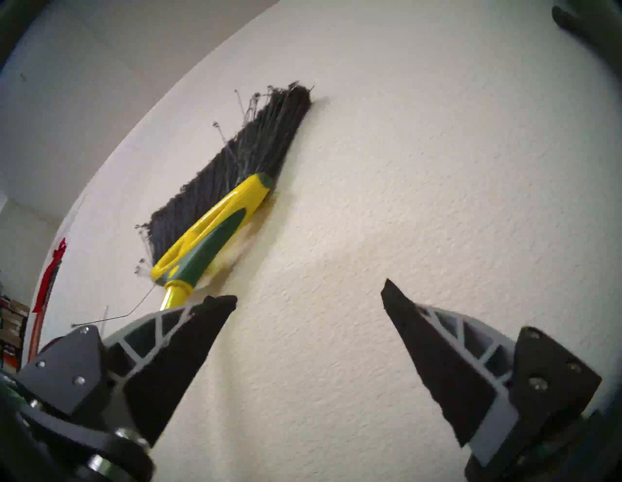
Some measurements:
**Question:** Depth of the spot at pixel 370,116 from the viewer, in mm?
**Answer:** ~291 millimeters

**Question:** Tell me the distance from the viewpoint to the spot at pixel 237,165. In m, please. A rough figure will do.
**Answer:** ~0.37 meters

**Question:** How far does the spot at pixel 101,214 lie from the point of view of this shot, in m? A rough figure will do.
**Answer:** ~0.91 meters

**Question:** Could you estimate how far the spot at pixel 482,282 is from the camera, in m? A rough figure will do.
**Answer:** ~0.15 meters

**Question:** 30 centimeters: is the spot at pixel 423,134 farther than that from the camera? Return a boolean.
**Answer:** false

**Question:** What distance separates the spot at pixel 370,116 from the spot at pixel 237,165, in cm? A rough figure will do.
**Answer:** ~21 centimeters

